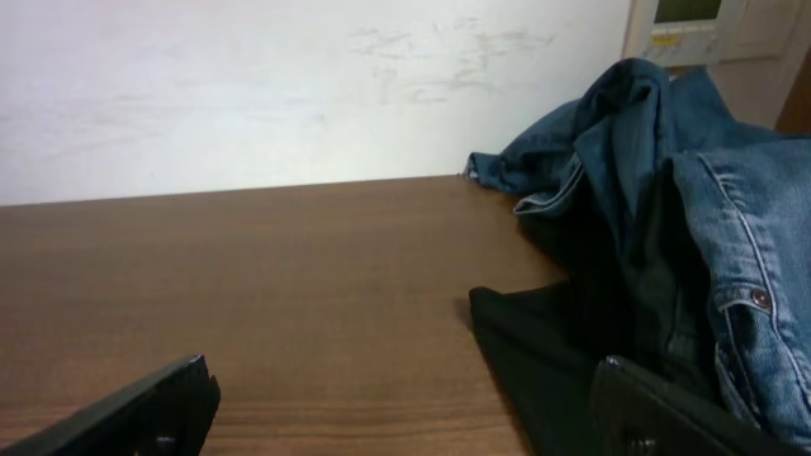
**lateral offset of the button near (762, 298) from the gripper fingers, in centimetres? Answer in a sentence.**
The arm's lateral step to align the jaws with the button near (762, 298) is 18.9 centimetres right.

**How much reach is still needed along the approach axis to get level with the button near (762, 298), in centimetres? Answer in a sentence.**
Depth-wise, along the approach, the button near (762, 298) lies in front of the fingers by 10.9 centimetres.

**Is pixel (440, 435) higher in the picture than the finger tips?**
No.

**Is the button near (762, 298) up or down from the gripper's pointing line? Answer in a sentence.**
To aim directly at the button near (762, 298), the end effector must shift, in its own frame, down.

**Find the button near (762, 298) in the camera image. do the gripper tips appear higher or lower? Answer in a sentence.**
In the camera image, the gripper tips appear lower than the button near (762, 298).

